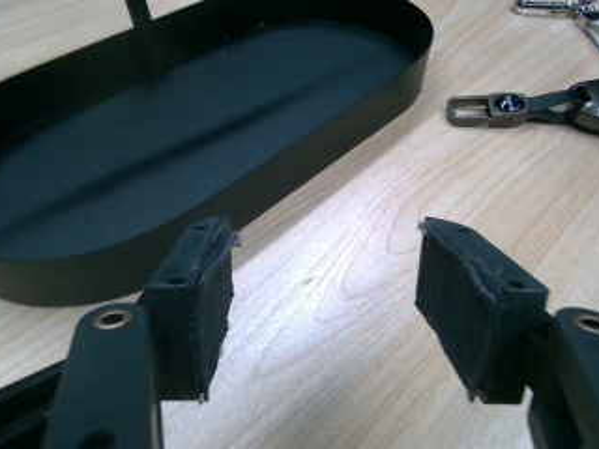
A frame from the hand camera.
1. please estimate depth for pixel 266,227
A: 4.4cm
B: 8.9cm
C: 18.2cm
C
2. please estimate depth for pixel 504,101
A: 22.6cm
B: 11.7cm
A
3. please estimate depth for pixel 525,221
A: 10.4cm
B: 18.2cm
B
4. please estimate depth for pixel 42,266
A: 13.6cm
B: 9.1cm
A
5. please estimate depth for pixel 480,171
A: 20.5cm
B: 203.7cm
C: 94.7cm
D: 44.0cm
A
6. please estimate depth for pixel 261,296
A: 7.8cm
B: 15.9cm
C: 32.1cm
B
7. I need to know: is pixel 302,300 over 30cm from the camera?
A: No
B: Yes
A
